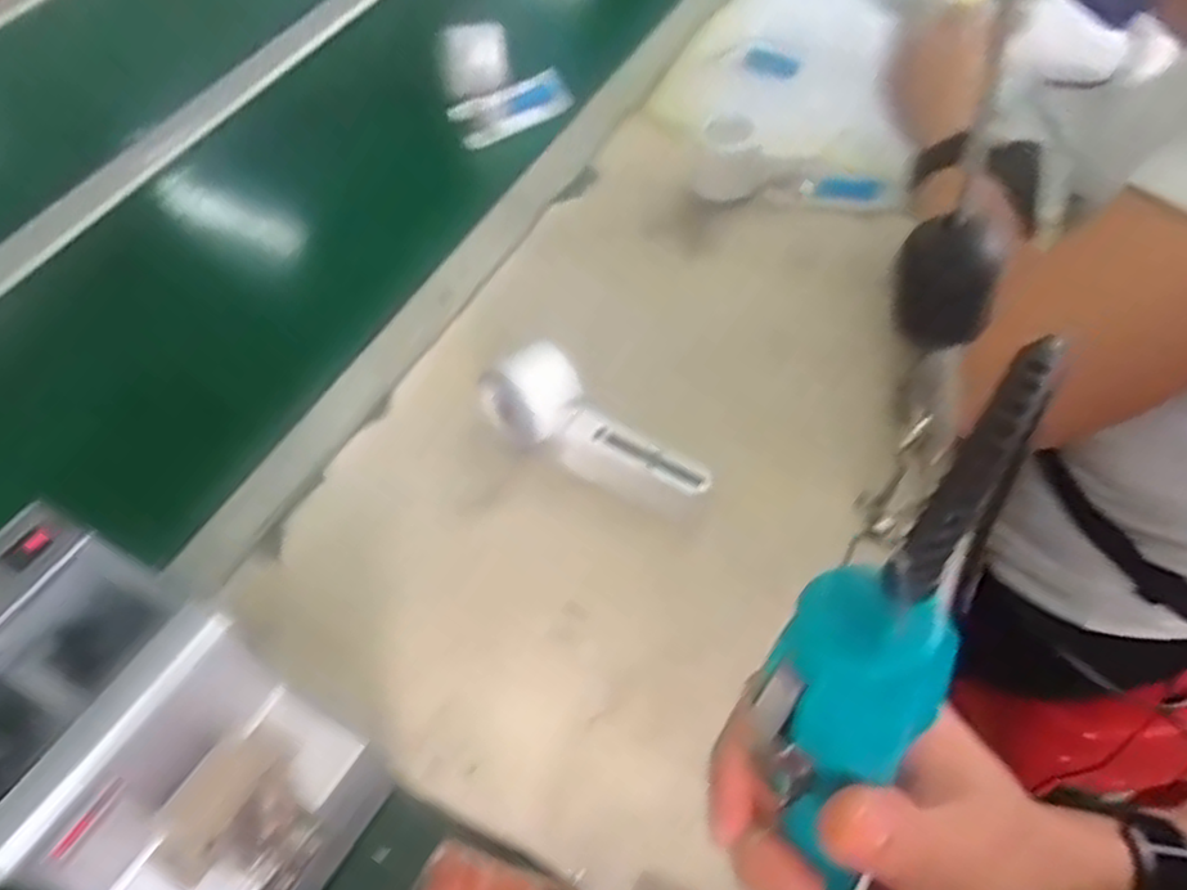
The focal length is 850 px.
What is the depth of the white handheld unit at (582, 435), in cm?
54.3
